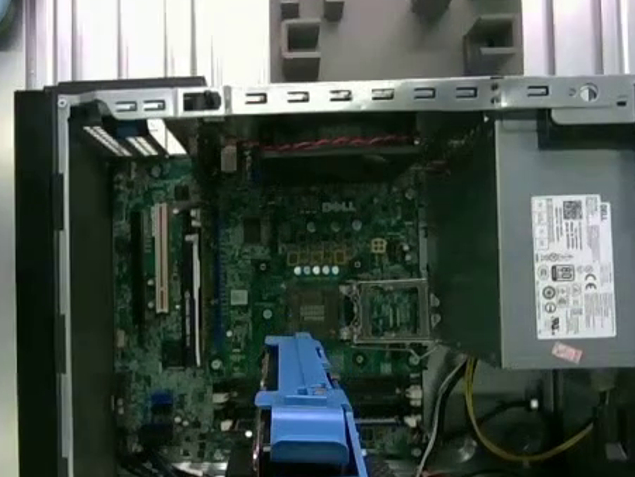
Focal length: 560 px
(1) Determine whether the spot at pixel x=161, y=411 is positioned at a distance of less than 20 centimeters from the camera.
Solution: No.
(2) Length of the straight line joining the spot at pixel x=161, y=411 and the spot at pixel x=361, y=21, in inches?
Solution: Approx. 14.0 inches.
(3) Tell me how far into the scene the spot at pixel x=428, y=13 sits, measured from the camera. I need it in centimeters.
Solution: Approx. 47.7 centimeters.
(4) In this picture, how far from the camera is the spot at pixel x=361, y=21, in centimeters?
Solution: Approx. 47.3 centimeters.
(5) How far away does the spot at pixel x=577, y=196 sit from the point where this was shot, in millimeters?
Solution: Approx. 317 millimeters.
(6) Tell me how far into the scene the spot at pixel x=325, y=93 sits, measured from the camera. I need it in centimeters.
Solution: Approx. 29.7 centimeters.
